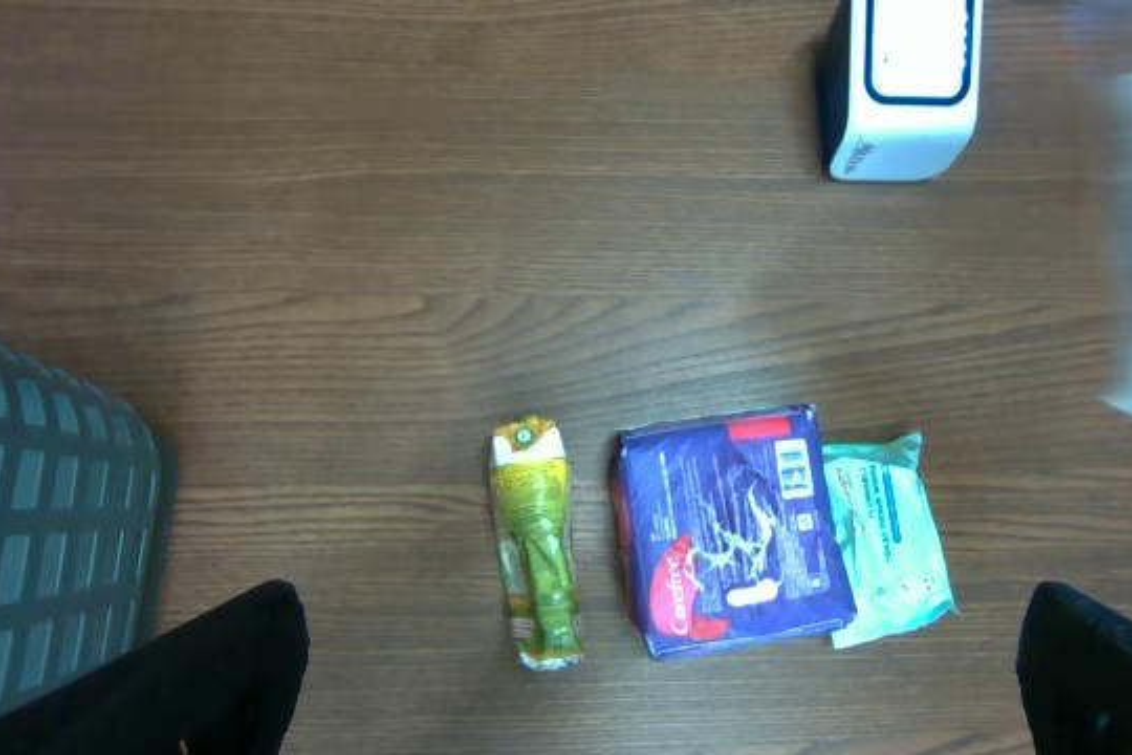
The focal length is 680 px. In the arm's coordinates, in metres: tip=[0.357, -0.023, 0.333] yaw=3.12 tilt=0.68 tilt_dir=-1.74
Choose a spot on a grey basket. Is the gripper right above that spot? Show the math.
Grey basket: at (76, 470)
Where the gripper would land: (584, 549)
Gap right in the picture ≈ -0.239 m
Gap up in the picture ≈ 0.036 m
Picture right, in the arm's axes = (cos(yaw), sin(yaw)) = (cos(3.12), sin(3.12)) = (-1.000, 0.022)
Picture up, in the arm's axes = (-sin(yaw), cos(yaw)) = (-0.022, -1.000)
Move = gap right × picture right + gap up × picture up = -0.239 × (-1.000, 0.022) + 0.036 × (-0.022, -1.000) = (0.238, -0.041) m
Target = tip + move = (0.357, -0.023) + (0.238, -0.041) = (0.595, -0.064) m
Distance to move = √(0.238² + (-0.041)²) = 0.242 m
Lined up (within 0.02 m)? 0.242 ≥ 0.02, so no
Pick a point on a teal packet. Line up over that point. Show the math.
Teal packet: at (887, 535)
Where the gripper would land: (584, 549)
Gap right in the picture ≈ 0.183 m
Gap up in the picture ≈ 0.010 m
Picture right, in the arm's axes = (cos(yaw), sin(yaw)) = (cos(3.12), sin(3.12)) = (-1.000, 0.022)
Picture up, in the arm's axes = (-sin(yaw), cos(yaw)) = (-0.022, -1.000)
Move = gap right × picture right + gap up × picture up = 0.183 × (-1.000, 0.022) + 0.010 × (-0.022, -1.000) = (-0.183, -0.006) m
Target = tip + move = (0.357, -0.023) + (-0.183, -0.006) = (0.174, -0.029) m
Distance to move = √((-0.183)² + (-0.006)²) = 0.183 m
Lined up to begin with (within 0.02 m)? 0.183 ≥ 0.02, so no
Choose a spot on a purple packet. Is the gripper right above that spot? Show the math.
Purple packet: at (734, 563)
Where the gripper would land: (584, 549)
Gap right in the picture ≈ 0.081 m
Gap up in the picture ≈ -0.005 m
Picture right, in the arm's axes = (cos(yaw), sin(yaw)) = (cos(3.12), sin(3.12)) = (-1.000, 0.022)
Picture up, in the arm's axes = (-sin(yaw), cos(yaw)) = (-0.022, -1.000)
Move = gap right × picture right + gap up × picture up = 0.081 × (-1.000, 0.022) + (-0.005) × (-0.022, -1.000) = (-0.081, 0.007) m
Target = tip + move = (0.357, -0.023) + (-0.081, 0.007) = (0.276, -0.016) m
Distance to move = √((-0.081)² + 0.007²) = 0.081 m
Lined up (within 0.02 m)? 0.081 ≥ 0.02, so no
